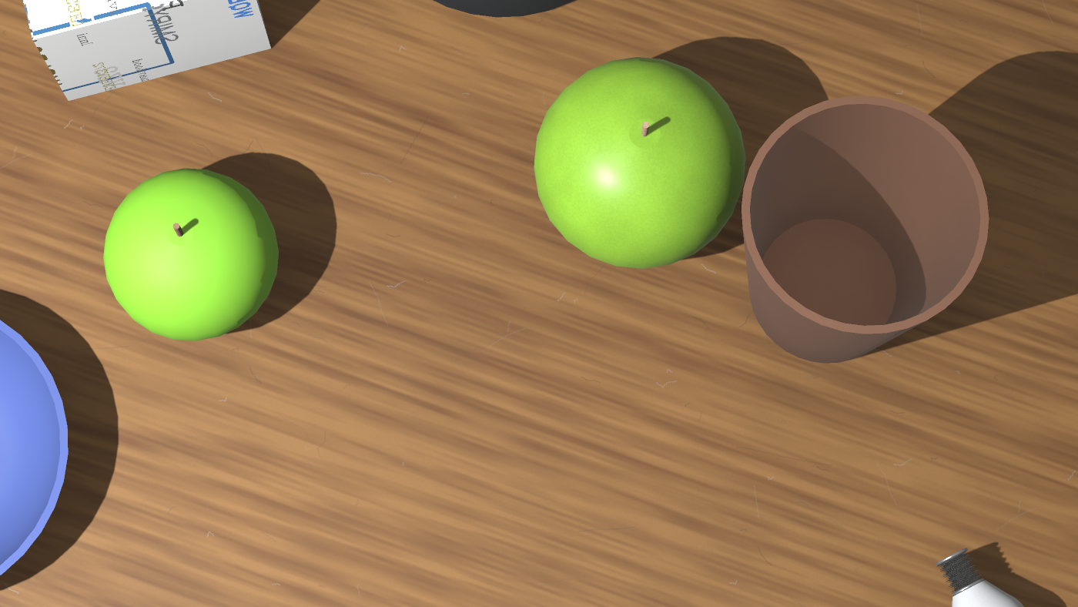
The distance between the lens and the cup at (858, 226) is 92.1 cm.
Along the camera's viewing axis, point (849, 125) is 84.1 cm out.
Measured in 3D, the distance from the cup at (858, 226) to point (256, 274) is 24.0 cm.
